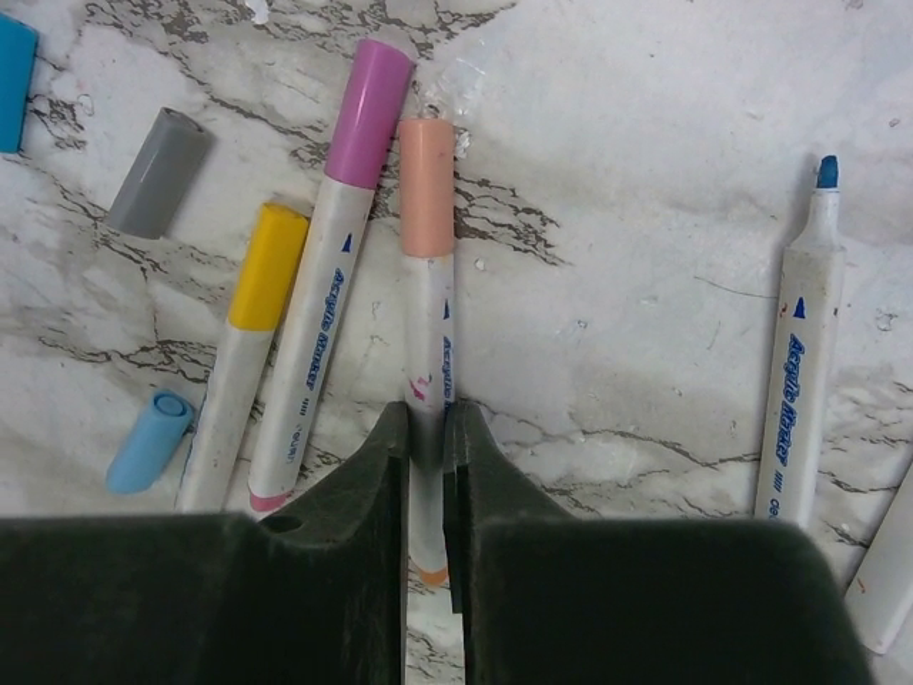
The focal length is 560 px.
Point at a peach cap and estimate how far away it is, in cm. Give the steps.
Location: (425, 139)
Edges: (426, 119), (426, 257)
Size in pixels = 257 - 119 = 138 px
Actual size ≈ 3.0 cm
Distance = focal length * actual size / size in pixels = 560 * 3.0 / 138 = 12.2 cm
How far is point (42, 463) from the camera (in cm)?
16.9
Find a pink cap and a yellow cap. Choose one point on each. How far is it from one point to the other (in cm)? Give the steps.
Pink cap: pixel (381, 70), depth ≈ 12.0 cm
Yellow cap: pixel (277, 241), depth ≈ 13.4 cm
Difference across the image ≈ 4.4 cm
Depth difference = 13.4 - 12.0 = 1.4 cm
Distance = sqrt(difference across the image^2 + depth difference^2) = sqrt(4.4^2 + 1.4^2) = 4.6 cm
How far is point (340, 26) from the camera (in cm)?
12.7
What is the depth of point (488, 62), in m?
0.126
